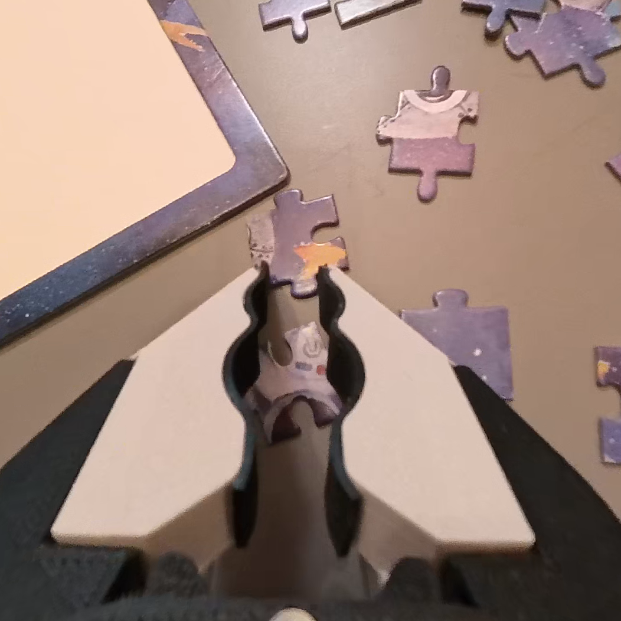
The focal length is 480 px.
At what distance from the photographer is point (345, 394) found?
0.108m

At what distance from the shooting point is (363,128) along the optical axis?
0.550ft

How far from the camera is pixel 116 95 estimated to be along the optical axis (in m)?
0.186

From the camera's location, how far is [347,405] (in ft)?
0.339

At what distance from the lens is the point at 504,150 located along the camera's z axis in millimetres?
159

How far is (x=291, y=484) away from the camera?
0.141m

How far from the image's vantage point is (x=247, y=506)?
2.96 inches

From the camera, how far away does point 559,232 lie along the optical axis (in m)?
0.149

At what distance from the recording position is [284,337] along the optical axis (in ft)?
0.501
